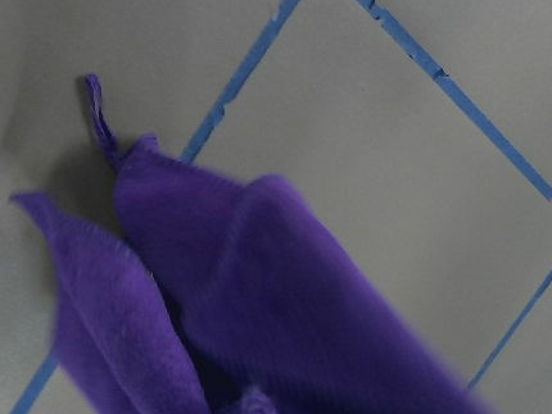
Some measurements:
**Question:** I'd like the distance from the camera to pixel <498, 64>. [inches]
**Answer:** 18.0

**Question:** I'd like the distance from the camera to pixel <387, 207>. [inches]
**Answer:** 17.9

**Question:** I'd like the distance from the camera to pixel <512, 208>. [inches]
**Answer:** 20.8

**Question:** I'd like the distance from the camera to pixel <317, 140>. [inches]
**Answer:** 15.7

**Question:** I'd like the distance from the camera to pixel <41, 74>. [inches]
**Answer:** 11.7

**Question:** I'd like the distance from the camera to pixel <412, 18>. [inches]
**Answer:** 15.8

